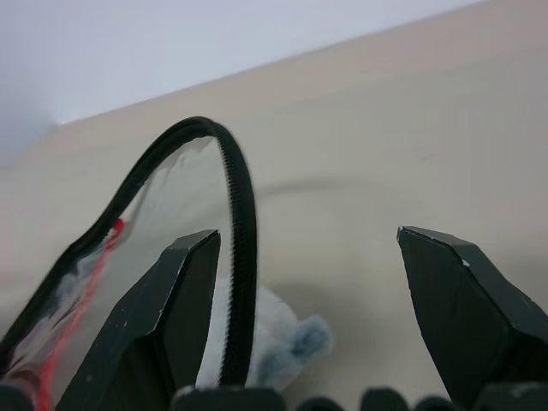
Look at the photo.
1. More than 5 cm between the camera and pixel (446, 358)?
[1] No
[2] Yes
2
2. Hey, which is nearer the camera, pixel (274, 38) or pixel (451, 290)?
[1] pixel (451, 290)
[2] pixel (274, 38)
1
3. Work out how far pixel (446, 358) is from pixel (508, 308). Roughly is fine.
2 cm
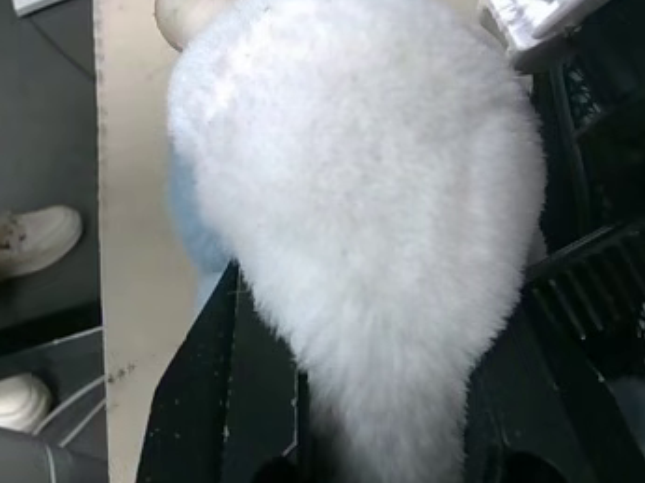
4. More than 4.9 cm between the camera and pixel (435, 122)?
[1] Yes
[2] No
1
5. Hey, which is nearer the camera, pixel (8, 482) or pixel (411, 38)?
[1] pixel (411, 38)
[2] pixel (8, 482)
1
6. Work out how far pixel (526, 64) is from pixel (435, 122).
[1] 2 cm
[2] 7 cm
[3] 13 cm
[4] 4 cm
1
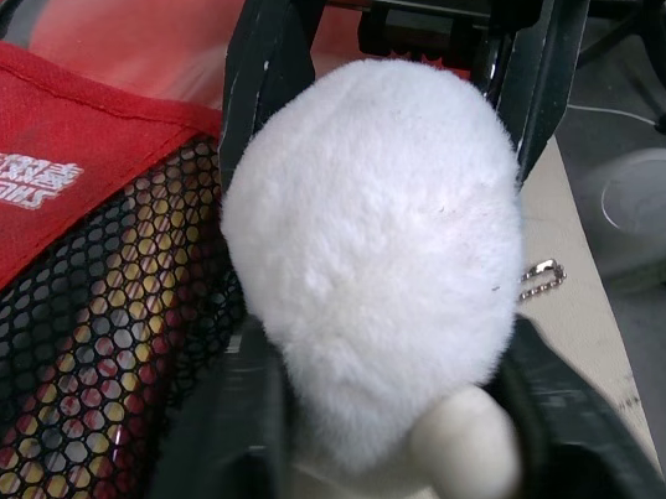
7. More than 10 cm between the camera and pixel (476, 238)?
[1] Yes
[2] No
2
8. Hey, which is nearer the camera, pixel (25, 458) or pixel (514, 440)?
[1] pixel (25, 458)
[2] pixel (514, 440)
2
9. Work out how far pixel (514, 440) is from pixel (476, 238).
[1] 3 cm
[2] 5 cm
1
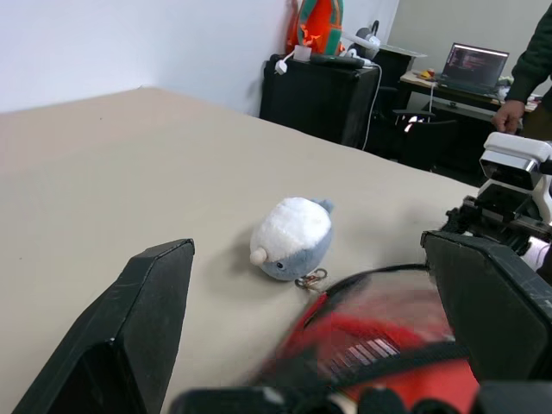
10. More than 4 cm between the camera and pixel (125, 279)?
[1] No
[2] Yes
2
11. Hey, which is nearer the camera, pixel (260, 285) or pixel (335, 36)?
[1] pixel (335, 36)
[2] pixel (260, 285)
2
12. Work out how far pixel (537, 37) is from pixel (486, 253).
[1] 115 cm
[2] 239 cm
1
